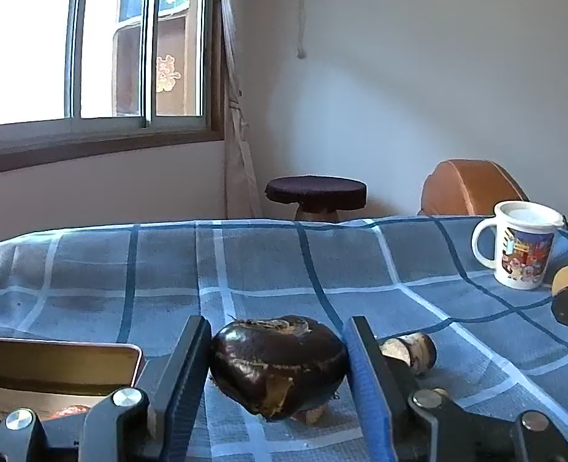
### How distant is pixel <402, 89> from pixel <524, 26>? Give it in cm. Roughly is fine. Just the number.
108

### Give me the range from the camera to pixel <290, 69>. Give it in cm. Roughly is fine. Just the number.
253

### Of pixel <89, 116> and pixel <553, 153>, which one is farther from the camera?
pixel <553, 153>

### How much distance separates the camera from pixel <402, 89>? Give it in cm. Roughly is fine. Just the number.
235

